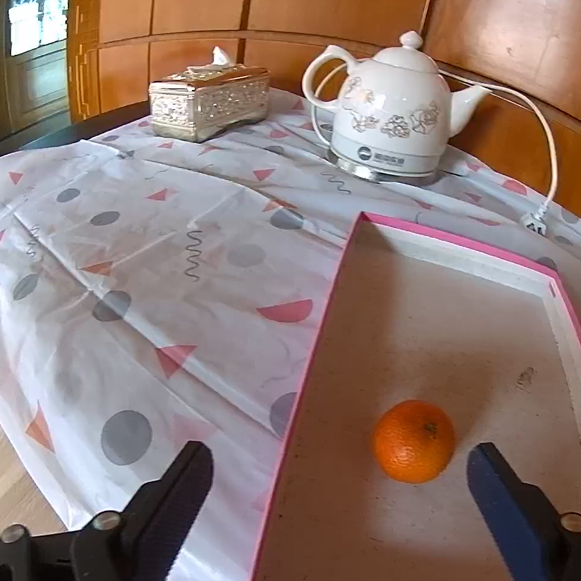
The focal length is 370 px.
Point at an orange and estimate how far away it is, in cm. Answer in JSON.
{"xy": [413, 440], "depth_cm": 15.0}
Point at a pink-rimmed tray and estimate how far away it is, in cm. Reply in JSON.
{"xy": [379, 578], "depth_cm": 13.7}
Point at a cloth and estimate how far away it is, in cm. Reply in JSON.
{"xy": [138, 285], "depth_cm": 23.3}
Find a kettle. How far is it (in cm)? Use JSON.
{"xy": [396, 109], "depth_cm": 34.6}
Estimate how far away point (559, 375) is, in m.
0.238
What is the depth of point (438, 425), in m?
0.155
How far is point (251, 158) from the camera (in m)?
0.399
